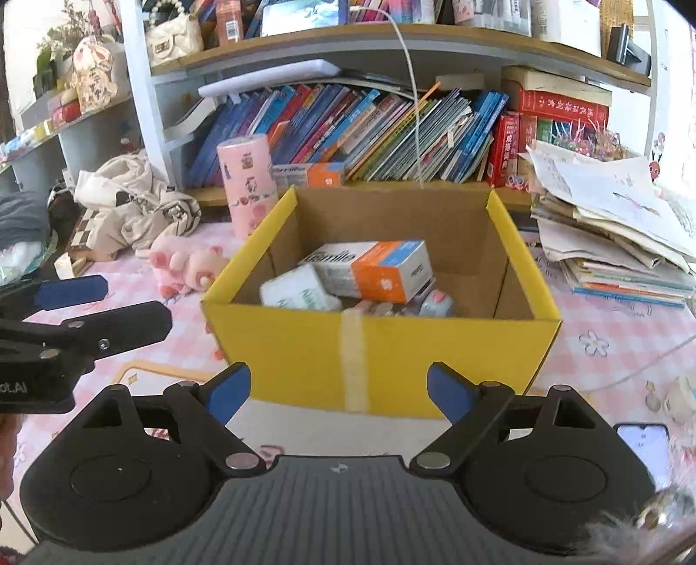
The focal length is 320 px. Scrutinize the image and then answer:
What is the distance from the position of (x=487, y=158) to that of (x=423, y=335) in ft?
1.615

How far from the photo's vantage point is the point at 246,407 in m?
0.276

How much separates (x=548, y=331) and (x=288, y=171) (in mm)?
500

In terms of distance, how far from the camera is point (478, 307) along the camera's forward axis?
34.9 centimetres

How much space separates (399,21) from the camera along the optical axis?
1.192 feet

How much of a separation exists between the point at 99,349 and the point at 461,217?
0.359 meters

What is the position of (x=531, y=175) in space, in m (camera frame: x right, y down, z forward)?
(0.295, -0.173, 0.406)

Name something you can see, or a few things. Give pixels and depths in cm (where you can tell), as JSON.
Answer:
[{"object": "pink cylinder", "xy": [248, 182], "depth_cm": 46.0}, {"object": "tissue pack", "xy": [300, 293], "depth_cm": 23.7}, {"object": "phone", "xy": [644, 452]}, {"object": "pink plush pig", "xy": [187, 265], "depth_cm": 38.9}, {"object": "yellow cardboard box", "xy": [428, 339], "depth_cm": 19.0}, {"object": "white cable", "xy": [416, 108]}]

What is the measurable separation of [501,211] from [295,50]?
0.478 meters

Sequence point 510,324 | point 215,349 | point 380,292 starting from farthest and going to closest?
1. point 215,349
2. point 380,292
3. point 510,324

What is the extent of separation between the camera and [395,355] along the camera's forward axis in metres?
0.204

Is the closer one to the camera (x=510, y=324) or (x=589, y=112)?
(x=510, y=324)

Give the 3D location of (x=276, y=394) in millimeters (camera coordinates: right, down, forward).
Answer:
(-51, 90, 267)

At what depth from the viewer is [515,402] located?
0.081 meters

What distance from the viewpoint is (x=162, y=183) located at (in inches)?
21.61

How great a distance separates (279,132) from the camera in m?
0.554

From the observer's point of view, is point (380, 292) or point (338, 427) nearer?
point (338, 427)

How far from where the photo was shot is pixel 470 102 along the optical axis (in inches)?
18.26
